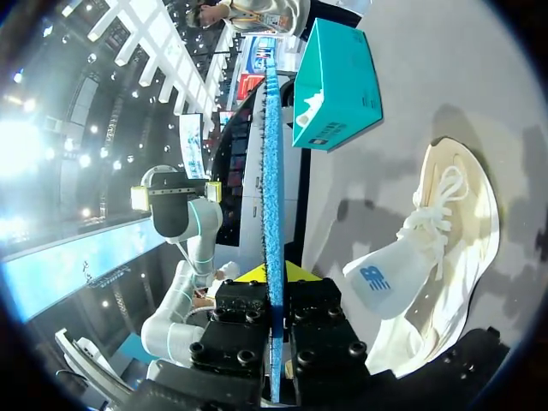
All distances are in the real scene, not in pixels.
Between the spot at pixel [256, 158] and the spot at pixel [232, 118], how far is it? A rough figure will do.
30 in
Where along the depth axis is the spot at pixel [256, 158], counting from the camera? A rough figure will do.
99 in
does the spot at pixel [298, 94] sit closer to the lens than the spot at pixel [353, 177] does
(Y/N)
N
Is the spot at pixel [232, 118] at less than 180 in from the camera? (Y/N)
Y
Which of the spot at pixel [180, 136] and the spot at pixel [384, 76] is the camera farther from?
The spot at pixel [180, 136]
